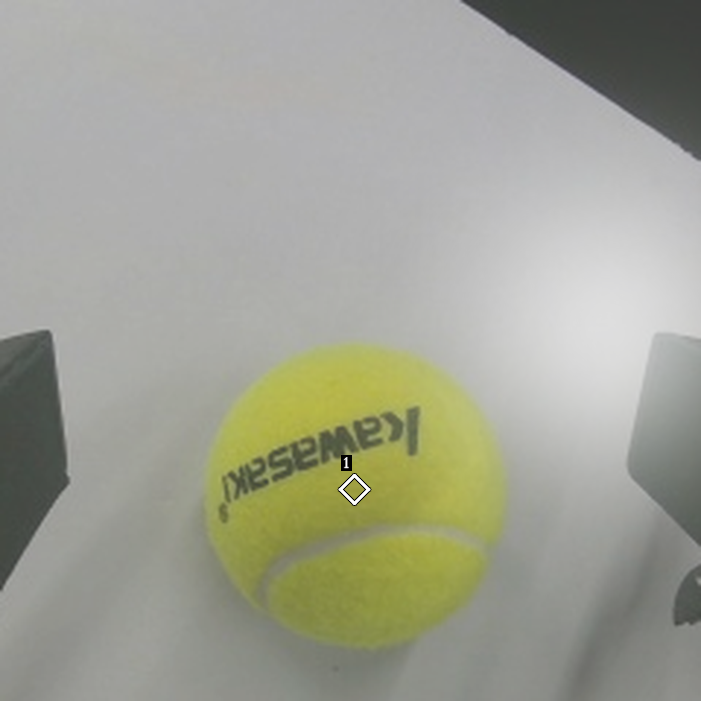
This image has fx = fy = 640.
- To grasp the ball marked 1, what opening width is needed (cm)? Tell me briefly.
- Best guess: 5.9 centimetres.
